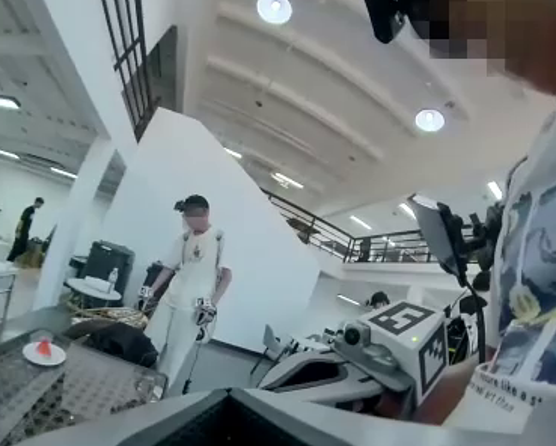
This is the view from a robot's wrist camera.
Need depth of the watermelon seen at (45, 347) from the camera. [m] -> 0.443 m.
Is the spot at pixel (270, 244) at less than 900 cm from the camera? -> Yep.
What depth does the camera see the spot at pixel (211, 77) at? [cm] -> 545.0 cm.
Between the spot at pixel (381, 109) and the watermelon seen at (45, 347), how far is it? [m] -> 6.808 m.
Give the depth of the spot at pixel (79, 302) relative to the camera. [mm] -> 2078 mm.
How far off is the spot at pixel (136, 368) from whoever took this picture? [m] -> 0.677 m.
